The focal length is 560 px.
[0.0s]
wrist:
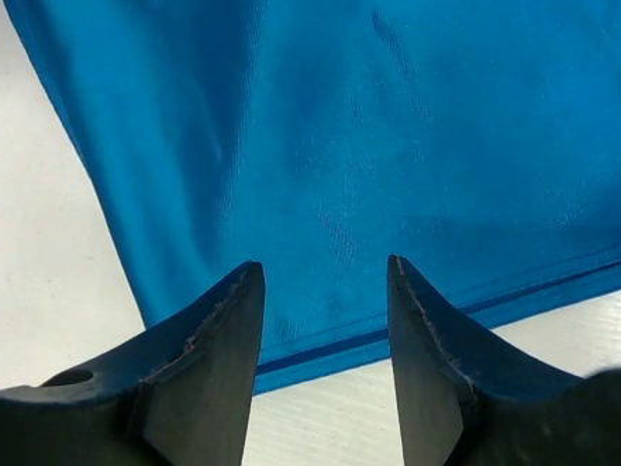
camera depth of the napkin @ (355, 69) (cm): 21.7
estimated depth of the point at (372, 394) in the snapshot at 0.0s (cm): 25.4
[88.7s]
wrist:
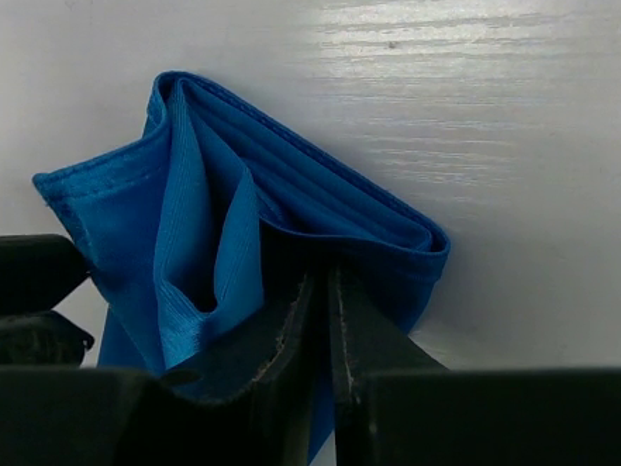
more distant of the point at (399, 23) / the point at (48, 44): point at (48, 44)
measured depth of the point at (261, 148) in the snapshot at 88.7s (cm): 14.4
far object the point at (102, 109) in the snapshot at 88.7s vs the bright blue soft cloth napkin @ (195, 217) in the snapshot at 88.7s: point at (102, 109) in the snapshot at 88.7s
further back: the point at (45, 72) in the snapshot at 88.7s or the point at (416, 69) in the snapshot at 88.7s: point at (45, 72) in the snapshot at 88.7s
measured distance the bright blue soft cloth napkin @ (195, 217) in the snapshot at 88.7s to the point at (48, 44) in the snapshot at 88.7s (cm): 9.7
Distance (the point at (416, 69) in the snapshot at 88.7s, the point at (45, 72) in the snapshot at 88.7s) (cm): 13.0
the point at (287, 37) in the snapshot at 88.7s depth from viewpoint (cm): 13.9
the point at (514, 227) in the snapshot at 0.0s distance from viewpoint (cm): 21.0
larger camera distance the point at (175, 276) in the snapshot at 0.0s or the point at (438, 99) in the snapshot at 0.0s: point at (175, 276) in the snapshot at 0.0s
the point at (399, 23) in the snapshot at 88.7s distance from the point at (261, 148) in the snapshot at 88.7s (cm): 4.7
